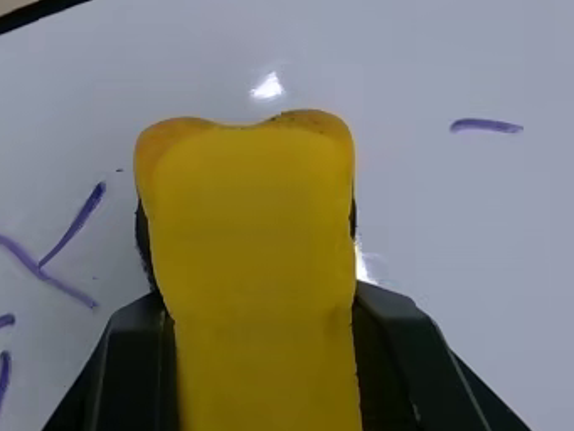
Question: What's the camera depth reading for the spot at pixel (362, 366) (cm)?
Answer: 8.7 centimetres.

Question: Estimate how far from the lens the spot at pixel (318, 209) is. In cm, please.
Answer: 9.1 centimetres.

Question: From the camera, how far is the spot at pixel (233, 150) (cm)?
Answer: 9.3 centimetres.

Question: the depth at the spot at pixel (322, 374) (cm)?
Answer: 8.4 centimetres.

Question: The spot at pixel (251, 305) is how far from the camera (cm)?
Answer: 8.5 centimetres.

